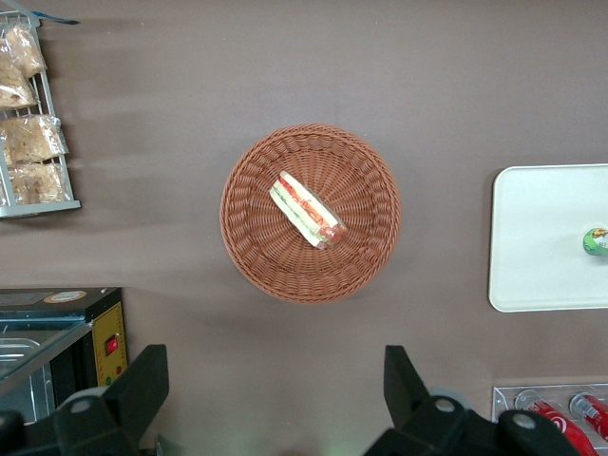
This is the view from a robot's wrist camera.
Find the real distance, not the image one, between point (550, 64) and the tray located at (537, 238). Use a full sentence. The straight-line distance between point (550, 64) and the tray located at (537, 238) is 28.6 cm.
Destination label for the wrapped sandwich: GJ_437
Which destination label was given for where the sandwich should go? The sandwich should go to GJ_437.
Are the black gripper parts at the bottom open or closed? Open, spread wide apart
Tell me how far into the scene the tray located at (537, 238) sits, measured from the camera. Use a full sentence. The tray located at (537, 238) lies at roughly 63.4 cm from the camera.
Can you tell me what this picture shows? A wrapped sandwich sits in a round woven basket on a grey surface, with a rack of bagged food, a black and yellow appliance, a white tray and red cans around the edges, and black gripper parts at the bottom.
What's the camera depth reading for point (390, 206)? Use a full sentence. Point (390, 206) sits 57.1 cm from the camera.
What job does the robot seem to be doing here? Handling packaged food and drinks
